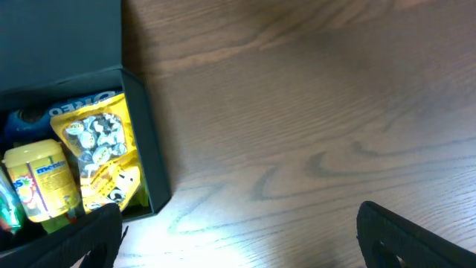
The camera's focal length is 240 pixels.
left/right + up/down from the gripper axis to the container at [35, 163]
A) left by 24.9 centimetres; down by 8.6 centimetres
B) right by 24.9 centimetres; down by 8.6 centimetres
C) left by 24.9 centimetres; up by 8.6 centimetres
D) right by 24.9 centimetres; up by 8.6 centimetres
A
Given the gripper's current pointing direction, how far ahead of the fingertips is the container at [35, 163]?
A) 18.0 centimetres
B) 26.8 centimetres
A
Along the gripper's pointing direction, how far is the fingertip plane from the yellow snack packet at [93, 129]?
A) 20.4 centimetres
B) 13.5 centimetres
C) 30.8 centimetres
A
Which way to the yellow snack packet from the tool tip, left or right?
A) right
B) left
B
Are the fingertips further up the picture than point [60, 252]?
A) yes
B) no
A
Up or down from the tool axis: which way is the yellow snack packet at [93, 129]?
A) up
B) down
B
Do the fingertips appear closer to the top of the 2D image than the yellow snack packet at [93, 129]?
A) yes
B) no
B
